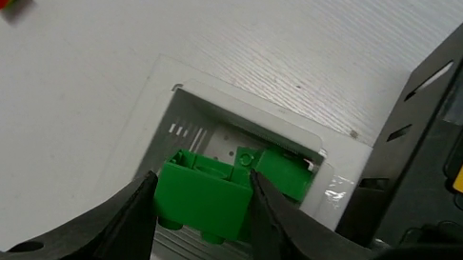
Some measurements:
Question: What does the small green lego @ column 203, row 192 measure across, in cm?
Answer: 3

Question: Let me check the distance from the small green lego @ column 203, row 192 to the black container @ column 404, row 202. (Unit: cm)
Answer: 8

